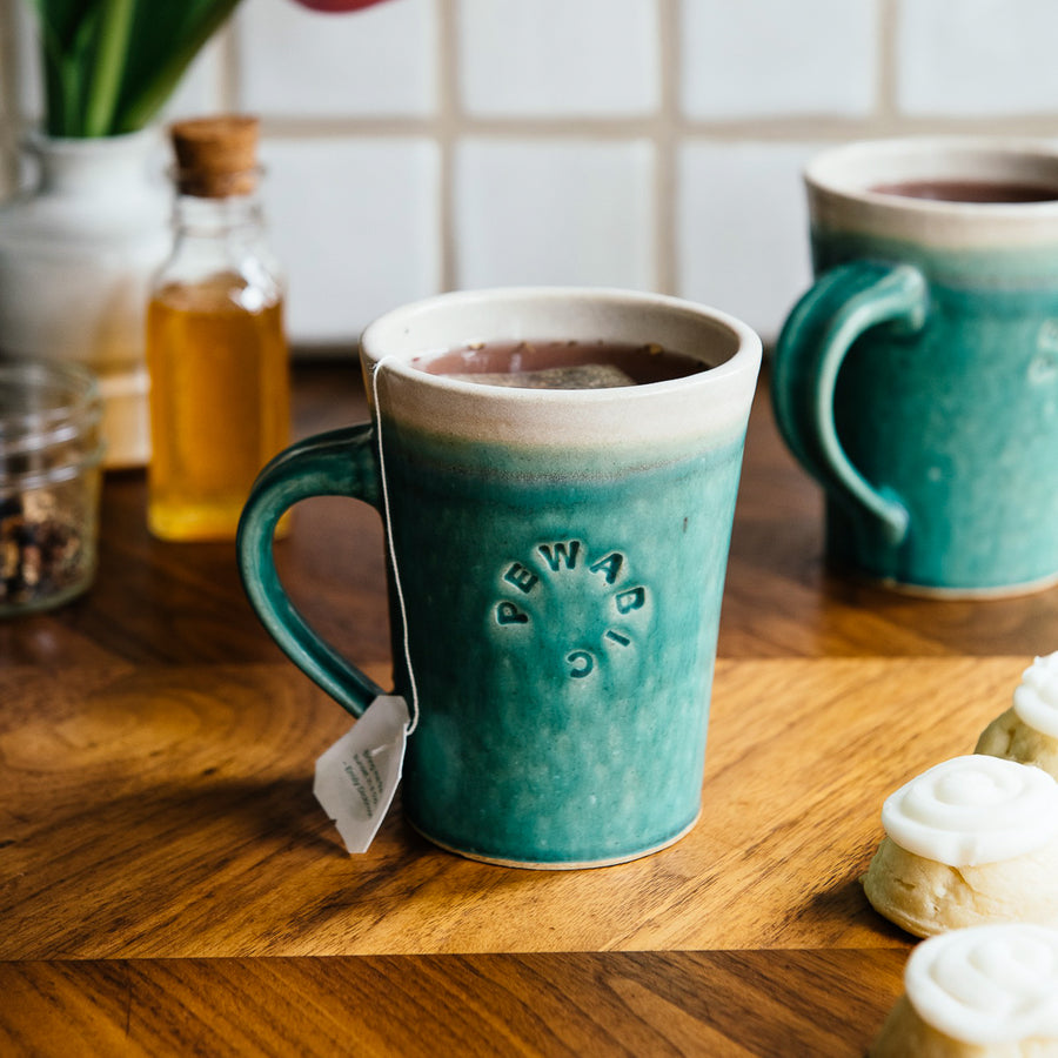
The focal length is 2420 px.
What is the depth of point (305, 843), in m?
0.53
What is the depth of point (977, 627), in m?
0.64
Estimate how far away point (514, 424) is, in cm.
47.8
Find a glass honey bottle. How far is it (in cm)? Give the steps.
Location: (214, 337)
Edge pixels: (207, 538), (228, 115)
Apparent size = sqrt((228 - 207)^2 + (538 - 115)^2) = 424 px
Real size: about 12.1 cm
Depth = focal length * real size / apparent size = 2420 * 12.1 / 424 = 69.1 cm
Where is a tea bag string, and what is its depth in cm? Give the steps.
Location: (393, 550)
Edge pixels: (375, 367), (414, 727)
Apparent size = sqrt((414 - 375)^2 + (727 - 367)^2) = 362 px
Real size: about 7.7 cm
Depth = focal length * real size / apparent size = 2420 * 7.7 / 362 = 51.5 cm
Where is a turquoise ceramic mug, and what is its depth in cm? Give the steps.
Location: (538, 571)
Edge pixels: (529, 289), (543, 863)
Apparent size = sqrt((543 - 529)^2 + (863 - 289)^2) = 574 px
Real size: about 11.9 cm
Depth = focal length * real size / apparent size = 2420 * 11.9 / 574 = 50.2 cm
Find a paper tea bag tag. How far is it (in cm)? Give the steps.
Location: (363, 771)
Edge pixels: (346, 848), (389, 695)
Apparent size = sqrt((389 - 346)^2 + (848 - 695)^2) = 159 px
Real size: about 3.5 cm
Depth = focal length * real size / apparent size = 2420 * 3.5 / 159 = 53.3 cm
